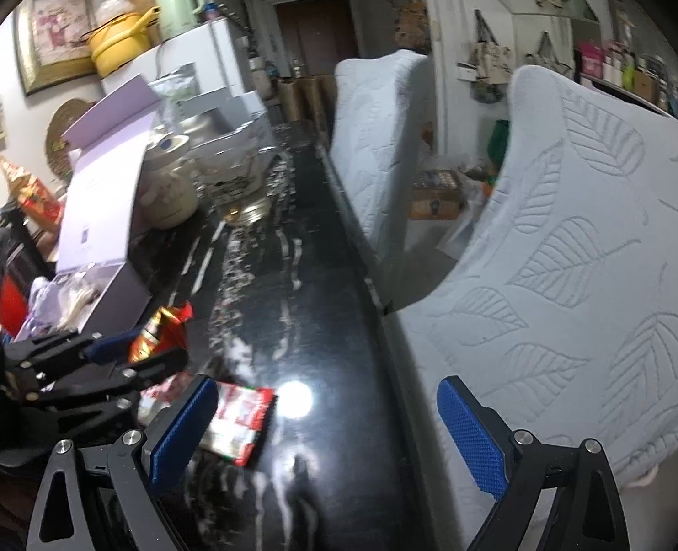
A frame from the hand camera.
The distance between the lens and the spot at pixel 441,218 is 156.0 centimetres.
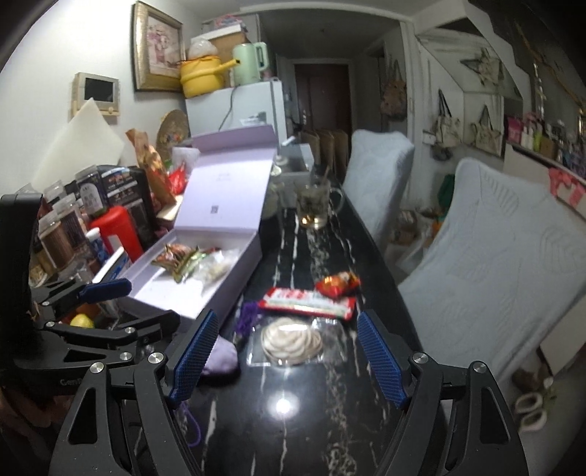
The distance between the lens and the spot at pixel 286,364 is 26.0 centimetres.
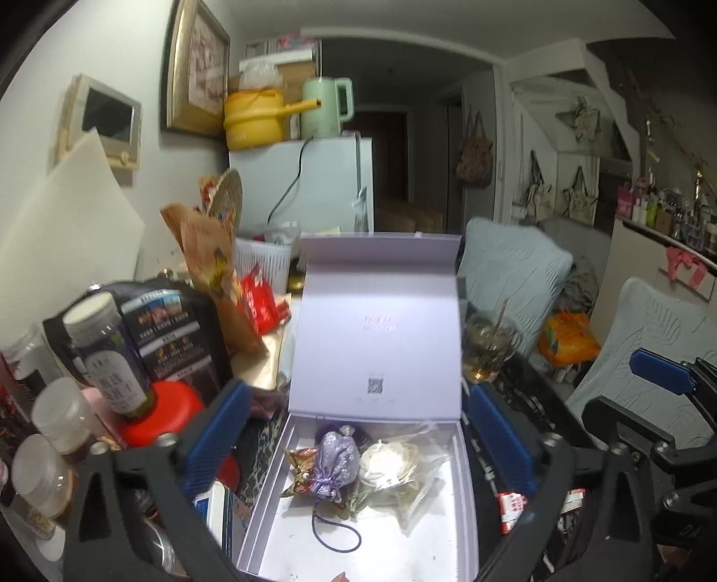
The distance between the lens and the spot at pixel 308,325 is 37.8 centimetres.
